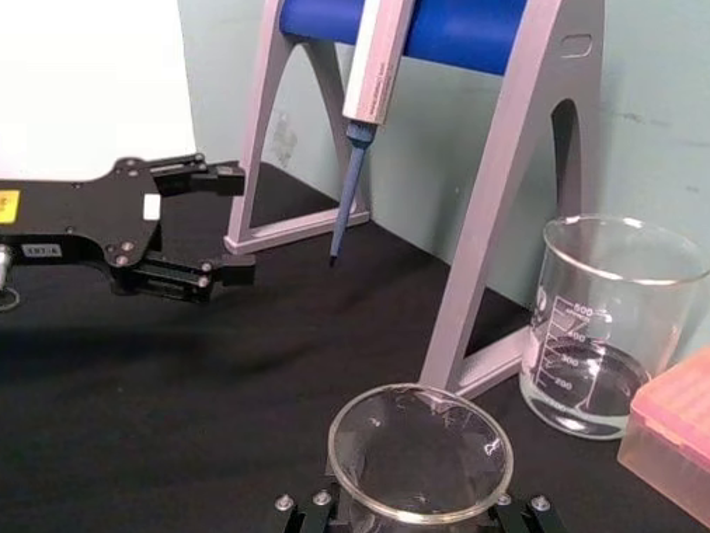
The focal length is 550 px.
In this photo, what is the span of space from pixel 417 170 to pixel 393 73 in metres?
0.20

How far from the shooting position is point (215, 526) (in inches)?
10.94

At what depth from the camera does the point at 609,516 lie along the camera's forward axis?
286 mm

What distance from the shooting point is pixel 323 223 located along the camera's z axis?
60.0cm

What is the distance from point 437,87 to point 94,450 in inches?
15.53

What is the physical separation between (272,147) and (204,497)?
58.1cm

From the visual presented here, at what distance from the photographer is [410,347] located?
1.374ft

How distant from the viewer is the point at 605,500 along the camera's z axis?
0.30m

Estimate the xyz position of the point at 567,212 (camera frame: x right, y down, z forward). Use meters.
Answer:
(0.144, -0.037, 0.367)

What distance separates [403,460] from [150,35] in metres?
0.97

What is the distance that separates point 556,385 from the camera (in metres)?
0.33

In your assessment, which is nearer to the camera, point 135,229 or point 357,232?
point 135,229

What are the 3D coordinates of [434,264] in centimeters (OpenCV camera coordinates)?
(7.9, -0.2, 54.3)

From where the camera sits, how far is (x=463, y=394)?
1.176ft

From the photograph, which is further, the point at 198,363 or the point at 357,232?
the point at 357,232

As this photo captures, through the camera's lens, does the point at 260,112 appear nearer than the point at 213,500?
No

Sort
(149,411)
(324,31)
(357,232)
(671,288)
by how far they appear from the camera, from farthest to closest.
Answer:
1. (357,232)
2. (324,31)
3. (149,411)
4. (671,288)

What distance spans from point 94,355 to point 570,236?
341 millimetres

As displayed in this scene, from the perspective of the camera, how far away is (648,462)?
0.30 meters

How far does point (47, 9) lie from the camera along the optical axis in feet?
2.83

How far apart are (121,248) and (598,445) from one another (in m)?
0.30

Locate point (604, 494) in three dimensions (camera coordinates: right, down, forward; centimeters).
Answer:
(14.0, 12.8, 29.9)

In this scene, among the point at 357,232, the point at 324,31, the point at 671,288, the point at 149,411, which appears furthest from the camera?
the point at 357,232
